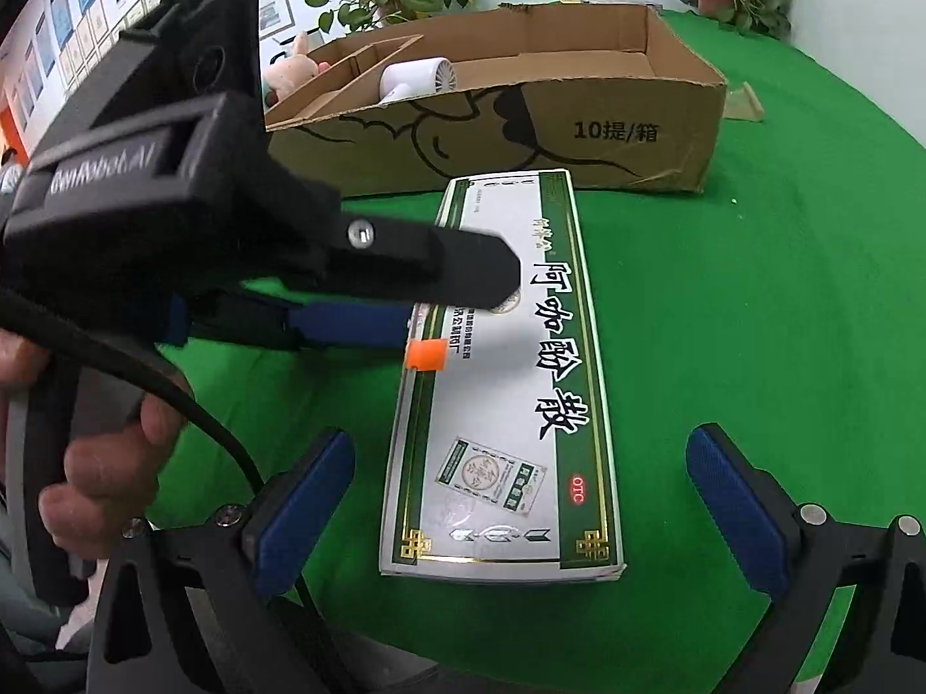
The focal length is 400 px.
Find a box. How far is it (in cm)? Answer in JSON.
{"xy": [512, 420], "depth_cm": 11.6}
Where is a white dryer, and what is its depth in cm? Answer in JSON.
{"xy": [421, 80], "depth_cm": 30.1}
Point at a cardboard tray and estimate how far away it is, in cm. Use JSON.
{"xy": [584, 132], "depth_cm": 21.1}
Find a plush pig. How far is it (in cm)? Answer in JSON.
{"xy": [293, 70], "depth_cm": 30.0}
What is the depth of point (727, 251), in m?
0.20
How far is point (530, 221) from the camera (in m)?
0.18
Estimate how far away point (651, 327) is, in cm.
17.2
